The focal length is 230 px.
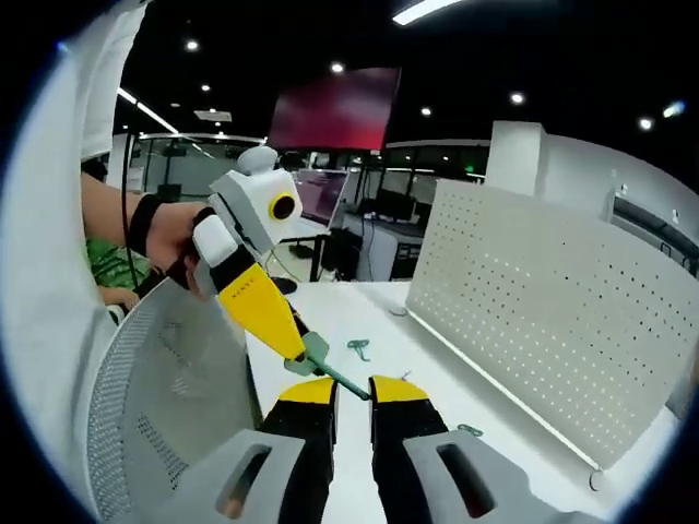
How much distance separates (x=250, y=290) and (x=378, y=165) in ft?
18.706

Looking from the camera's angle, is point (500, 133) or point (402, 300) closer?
point (402, 300)

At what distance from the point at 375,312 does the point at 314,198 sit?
55.9cm

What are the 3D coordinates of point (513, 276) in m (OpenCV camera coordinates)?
(0.305, 0.012, 0.362)

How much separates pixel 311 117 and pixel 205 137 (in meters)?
5.931

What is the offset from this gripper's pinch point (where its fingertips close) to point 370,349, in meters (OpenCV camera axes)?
(0.024, 0.102, 0.309)

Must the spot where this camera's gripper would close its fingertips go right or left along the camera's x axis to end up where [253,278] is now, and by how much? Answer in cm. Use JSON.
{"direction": "left", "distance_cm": 5.8}

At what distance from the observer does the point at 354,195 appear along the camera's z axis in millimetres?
5527

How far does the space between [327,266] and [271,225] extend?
2.819 metres

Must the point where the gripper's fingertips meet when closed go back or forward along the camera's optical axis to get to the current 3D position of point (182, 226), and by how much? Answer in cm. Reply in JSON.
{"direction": "forward", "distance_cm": 2.6}

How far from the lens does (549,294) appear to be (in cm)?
29.2

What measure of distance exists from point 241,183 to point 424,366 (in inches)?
16.84

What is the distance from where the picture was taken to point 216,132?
15.134ft

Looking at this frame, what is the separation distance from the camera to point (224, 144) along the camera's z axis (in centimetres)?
459.7

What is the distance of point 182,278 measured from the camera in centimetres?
17.1

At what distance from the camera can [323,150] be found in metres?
0.743

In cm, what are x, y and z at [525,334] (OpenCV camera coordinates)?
(32.0, 11.9, 32.8)

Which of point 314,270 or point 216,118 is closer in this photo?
point 314,270

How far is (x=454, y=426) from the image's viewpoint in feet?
0.890

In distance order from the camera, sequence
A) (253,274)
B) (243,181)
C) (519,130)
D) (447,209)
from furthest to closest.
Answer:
(519,130) → (447,209) → (243,181) → (253,274)

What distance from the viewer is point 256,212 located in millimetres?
172

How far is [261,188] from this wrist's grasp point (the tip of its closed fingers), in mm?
154

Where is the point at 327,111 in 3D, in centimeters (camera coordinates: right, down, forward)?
(-9.5, -58.1, 69.7)

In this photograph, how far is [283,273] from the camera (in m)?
2.610

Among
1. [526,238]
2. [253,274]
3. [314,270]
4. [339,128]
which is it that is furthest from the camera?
[314,270]

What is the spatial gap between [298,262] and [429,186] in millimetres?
2787
